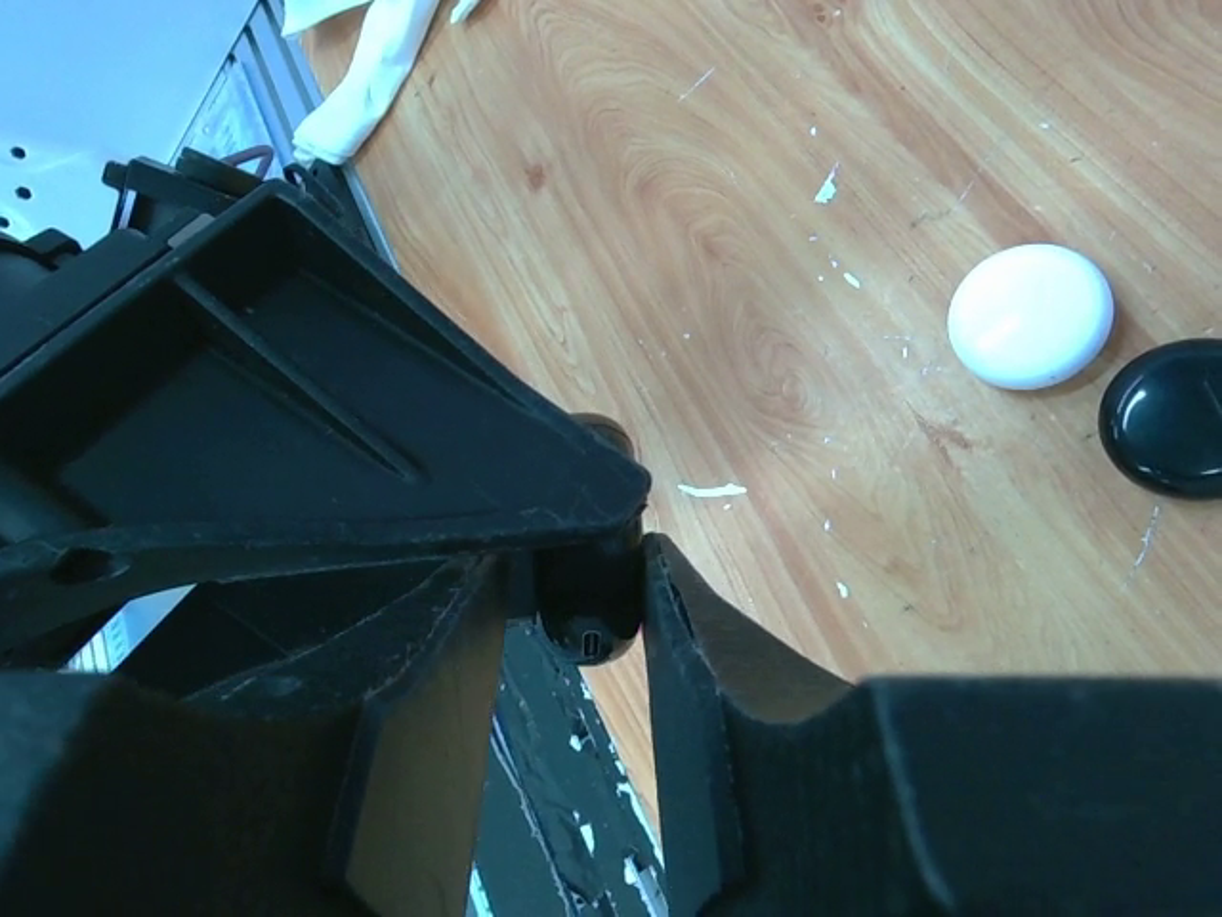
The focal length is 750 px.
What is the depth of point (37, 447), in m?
0.105
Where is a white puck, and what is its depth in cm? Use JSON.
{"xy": [1032, 316], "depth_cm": 24.5}
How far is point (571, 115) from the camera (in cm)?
40.3
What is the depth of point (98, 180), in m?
0.366
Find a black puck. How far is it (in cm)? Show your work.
Location: (1169, 419)
Edge pixels: (1159, 346), (1159, 491)
Size in pixels = 491 - 346 = 145 px
Actual size ≈ 4.4 cm
Depth = focal length · actual size / size in pixels = 750 · 4.4 / 145 = 22.8 cm
